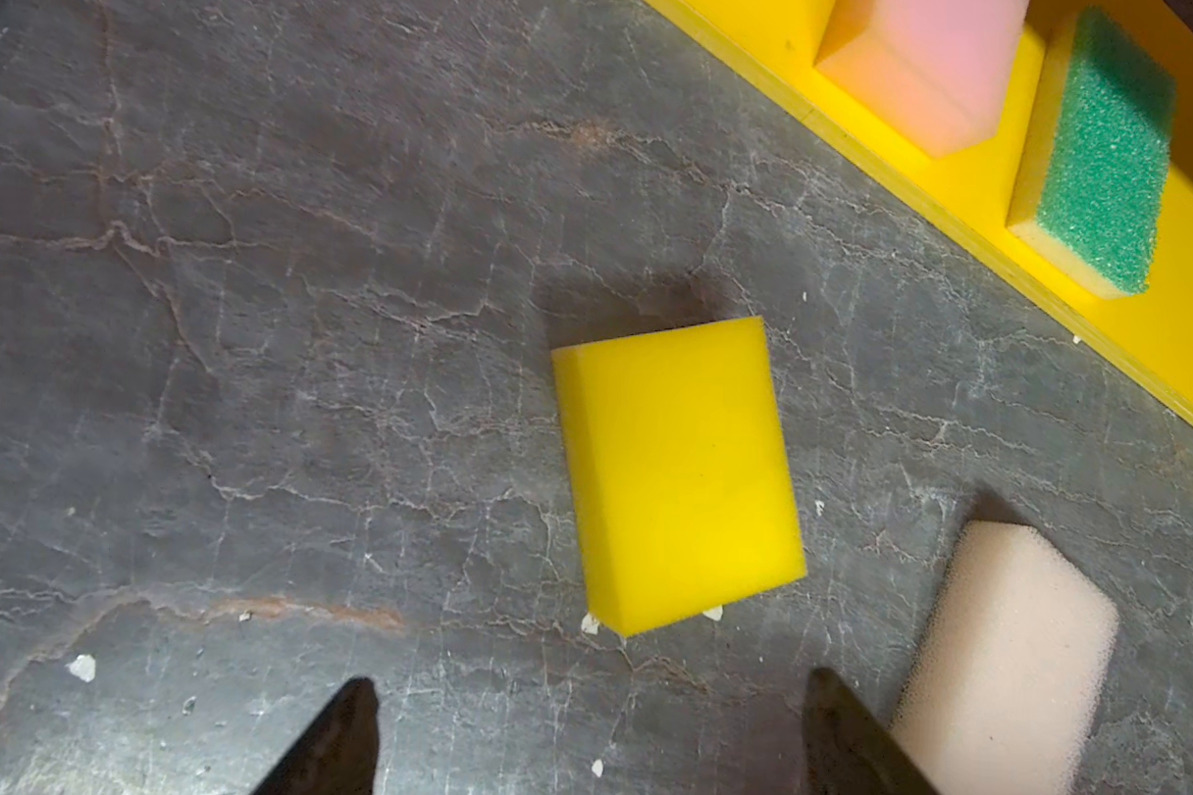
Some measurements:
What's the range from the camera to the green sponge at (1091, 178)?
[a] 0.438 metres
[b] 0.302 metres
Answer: b
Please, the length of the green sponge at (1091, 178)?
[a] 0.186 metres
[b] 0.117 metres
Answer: b
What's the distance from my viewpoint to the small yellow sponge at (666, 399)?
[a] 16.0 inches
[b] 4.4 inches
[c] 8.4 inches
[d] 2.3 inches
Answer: c
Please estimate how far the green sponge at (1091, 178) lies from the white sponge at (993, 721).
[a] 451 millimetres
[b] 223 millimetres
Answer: b
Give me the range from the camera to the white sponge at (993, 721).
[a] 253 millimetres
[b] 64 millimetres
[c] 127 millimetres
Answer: a
